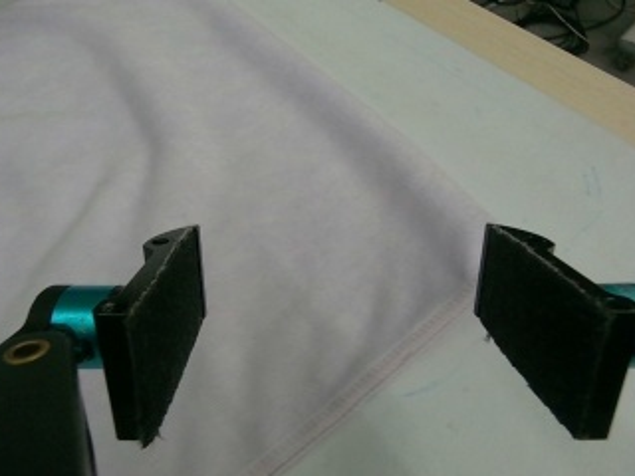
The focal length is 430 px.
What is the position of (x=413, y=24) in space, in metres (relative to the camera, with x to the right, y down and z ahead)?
(0.066, -0.146, 0.298)

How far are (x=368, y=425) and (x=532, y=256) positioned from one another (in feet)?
0.355

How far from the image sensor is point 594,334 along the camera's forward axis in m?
0.070

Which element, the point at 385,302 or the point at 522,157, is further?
the point at 522,157

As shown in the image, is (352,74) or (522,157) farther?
(352,74)

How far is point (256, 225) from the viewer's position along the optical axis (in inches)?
8.23

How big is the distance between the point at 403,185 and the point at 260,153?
0.254 feet

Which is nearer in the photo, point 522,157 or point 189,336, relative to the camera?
point 189,336

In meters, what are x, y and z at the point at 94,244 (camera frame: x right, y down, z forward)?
(-0.108, 0.003, 0.201)

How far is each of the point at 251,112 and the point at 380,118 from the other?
0.074m

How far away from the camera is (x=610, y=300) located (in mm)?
71

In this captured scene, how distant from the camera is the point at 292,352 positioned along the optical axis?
7.02 inches

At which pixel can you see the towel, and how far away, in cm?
(173, 119), 24.0 cm

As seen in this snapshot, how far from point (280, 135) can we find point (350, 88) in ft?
0.190

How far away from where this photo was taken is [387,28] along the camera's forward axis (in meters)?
0.295

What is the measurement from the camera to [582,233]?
0.703ft

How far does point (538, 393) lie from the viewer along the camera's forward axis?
0.273 feet

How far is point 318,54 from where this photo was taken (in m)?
0.278
